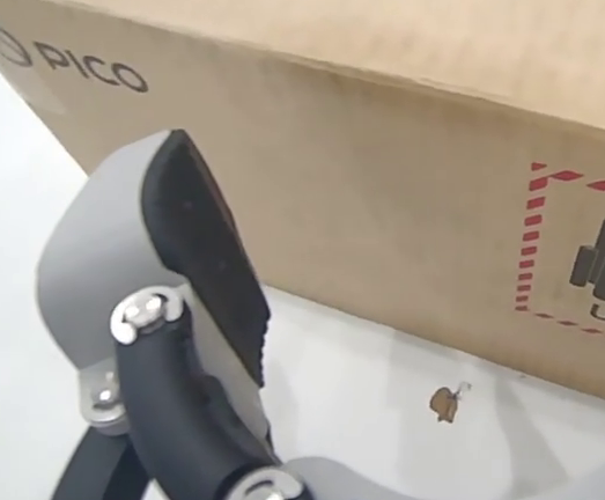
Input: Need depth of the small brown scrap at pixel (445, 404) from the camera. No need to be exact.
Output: about 24 cm
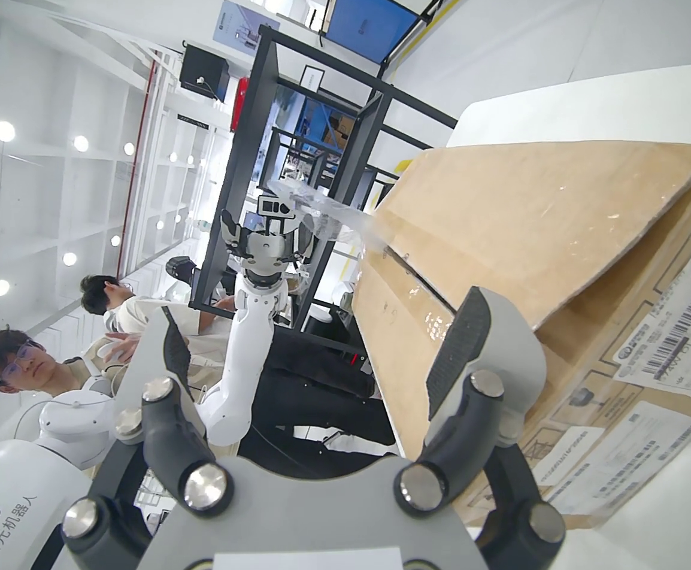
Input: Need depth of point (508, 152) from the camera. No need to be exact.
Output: about 22 cm
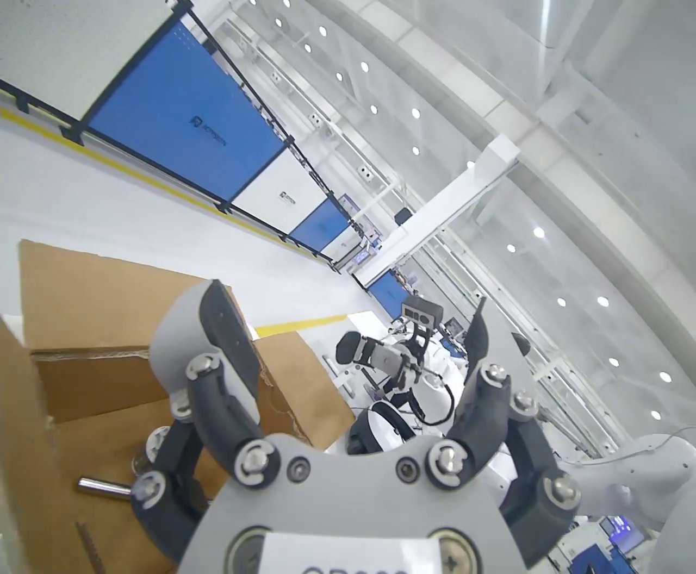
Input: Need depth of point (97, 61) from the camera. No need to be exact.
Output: about 130 cm
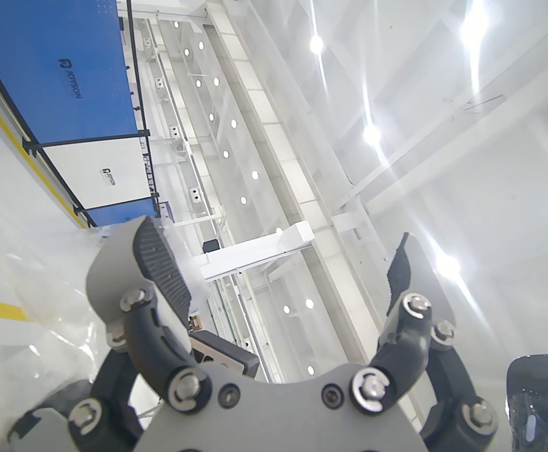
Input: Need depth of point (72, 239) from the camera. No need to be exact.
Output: about 294 cm
